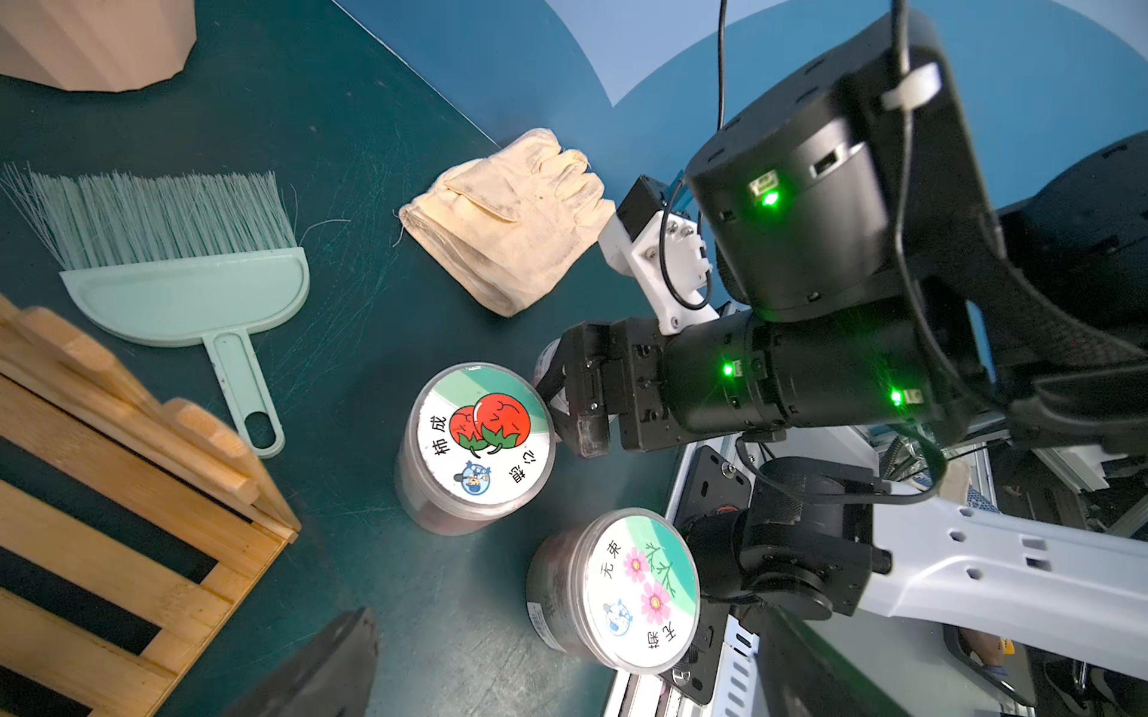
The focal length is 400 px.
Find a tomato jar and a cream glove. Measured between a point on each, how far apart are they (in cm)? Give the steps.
Tomato jar: pixel (476, 452), depth ~ 21.6 cm
Cream glove: pixel (512, 213), depth ~ 38.8 cm
Difference across the image ~ 19.1 cm
Depth difference = 38.8 - 21.6 = 17.2 cm
Straight-line distance = sqrt(difference across the image**2 + depth difference**2) = sqrt(19.1**2 + 17.2**2) = 25.7 cm
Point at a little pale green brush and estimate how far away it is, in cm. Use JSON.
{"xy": [181, 260], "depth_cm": 25.0}
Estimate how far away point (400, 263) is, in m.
0.329
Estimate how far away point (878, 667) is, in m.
0.417
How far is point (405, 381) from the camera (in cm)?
29.7
